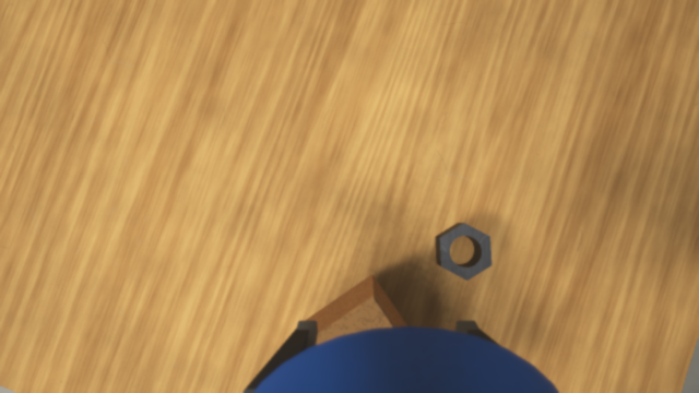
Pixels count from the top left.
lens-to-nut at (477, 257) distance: 232 millimetres
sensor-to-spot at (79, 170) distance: 263 millimetres
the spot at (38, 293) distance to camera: 258 millimetres
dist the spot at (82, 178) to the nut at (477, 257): 289 millimetres
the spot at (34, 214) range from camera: 262 millimetres
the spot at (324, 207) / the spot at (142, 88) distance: 164 millimetres
